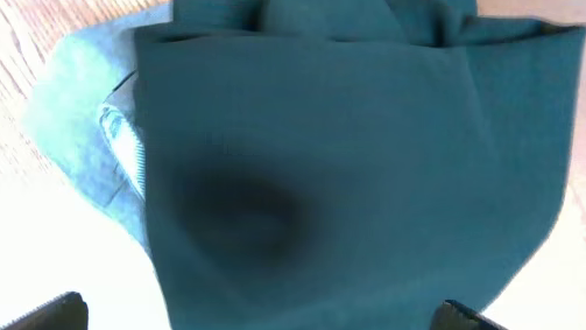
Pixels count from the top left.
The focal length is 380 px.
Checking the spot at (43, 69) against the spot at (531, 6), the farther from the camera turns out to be the spot at (531, 6).
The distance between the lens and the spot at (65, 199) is 29.1 cm.
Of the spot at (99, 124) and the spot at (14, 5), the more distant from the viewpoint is the spot at (14, 5).
